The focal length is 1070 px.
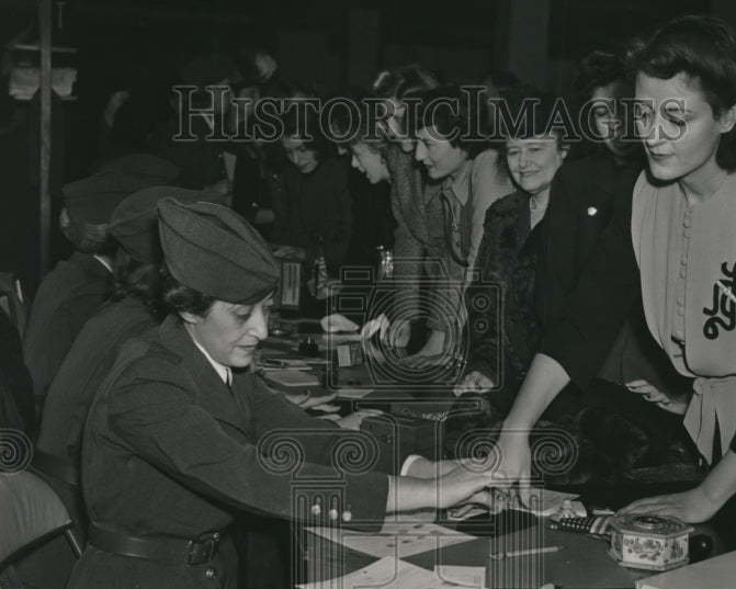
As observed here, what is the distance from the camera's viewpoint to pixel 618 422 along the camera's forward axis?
2772mm

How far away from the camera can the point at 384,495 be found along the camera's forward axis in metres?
2.13

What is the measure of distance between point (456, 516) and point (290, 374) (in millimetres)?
1490

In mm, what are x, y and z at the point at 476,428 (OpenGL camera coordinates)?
(301, -371, -2943)

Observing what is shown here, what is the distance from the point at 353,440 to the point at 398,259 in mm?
1528

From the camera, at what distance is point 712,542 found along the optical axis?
6.77 feet

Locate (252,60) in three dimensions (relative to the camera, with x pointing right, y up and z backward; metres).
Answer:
(-0.43, 0.87, -4.09)

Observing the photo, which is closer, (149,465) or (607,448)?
(149,465)

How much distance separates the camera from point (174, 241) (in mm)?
2153

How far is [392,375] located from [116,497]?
4.63 ft

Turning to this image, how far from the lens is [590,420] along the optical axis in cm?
275

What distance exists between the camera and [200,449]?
6.88ft

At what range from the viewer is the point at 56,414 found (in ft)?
9.62

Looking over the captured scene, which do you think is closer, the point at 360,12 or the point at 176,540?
the point at 176,540

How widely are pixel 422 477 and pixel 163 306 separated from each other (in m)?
0.71

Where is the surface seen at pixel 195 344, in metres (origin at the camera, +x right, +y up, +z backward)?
(-0.36, -0.11, -2.26)

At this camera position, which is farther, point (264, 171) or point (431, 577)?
point (264, 171)

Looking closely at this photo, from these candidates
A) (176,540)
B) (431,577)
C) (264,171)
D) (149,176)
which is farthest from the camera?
(264,171)

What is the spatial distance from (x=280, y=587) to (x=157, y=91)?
175 cm

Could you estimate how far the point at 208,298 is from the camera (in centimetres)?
220

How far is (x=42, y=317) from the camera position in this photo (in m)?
3.32

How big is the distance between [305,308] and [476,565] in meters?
2.17

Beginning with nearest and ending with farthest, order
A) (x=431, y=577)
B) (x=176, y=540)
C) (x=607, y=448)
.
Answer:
(x=431, y=577), (x=176, y=540), (x=607, y=448)
